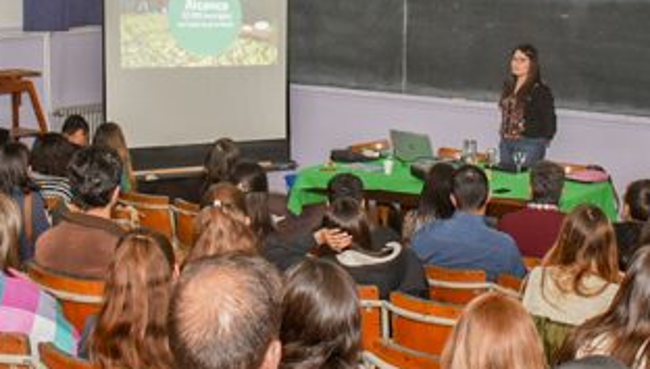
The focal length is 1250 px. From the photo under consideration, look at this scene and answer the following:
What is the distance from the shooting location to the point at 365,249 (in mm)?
5023

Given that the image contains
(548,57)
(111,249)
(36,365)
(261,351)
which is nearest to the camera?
(261,351)

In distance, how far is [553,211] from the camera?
6348 mm

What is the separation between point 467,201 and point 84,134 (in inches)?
121

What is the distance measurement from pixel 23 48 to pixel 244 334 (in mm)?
9001

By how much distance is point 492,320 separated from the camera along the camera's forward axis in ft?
9.71

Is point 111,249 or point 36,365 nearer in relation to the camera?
point 36,365

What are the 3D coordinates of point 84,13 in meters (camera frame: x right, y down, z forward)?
(-2.13, -1.52, 11.33)

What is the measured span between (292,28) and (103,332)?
304 inches

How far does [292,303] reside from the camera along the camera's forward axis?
10.3ft

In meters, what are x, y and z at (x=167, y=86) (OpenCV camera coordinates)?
(-1.32, -0.83, 10.66)

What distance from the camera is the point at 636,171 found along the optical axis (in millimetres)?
9384

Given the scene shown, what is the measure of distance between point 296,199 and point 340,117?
3.24 metres

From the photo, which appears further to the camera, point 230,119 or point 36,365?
point 230,119

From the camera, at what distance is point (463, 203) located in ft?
19.1

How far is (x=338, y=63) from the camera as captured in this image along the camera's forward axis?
36.2ft

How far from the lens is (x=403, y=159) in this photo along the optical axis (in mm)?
8148

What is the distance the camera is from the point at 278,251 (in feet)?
17.3

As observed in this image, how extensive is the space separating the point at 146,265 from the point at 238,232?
3.13 feet

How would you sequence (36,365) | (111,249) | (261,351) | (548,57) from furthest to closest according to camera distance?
(548,57) → (111,249) → (36,365) → (261,351)

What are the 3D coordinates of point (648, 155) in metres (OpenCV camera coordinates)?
(2.44, -0.22, 9.30)

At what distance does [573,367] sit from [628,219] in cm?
474

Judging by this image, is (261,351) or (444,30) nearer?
(261,351)
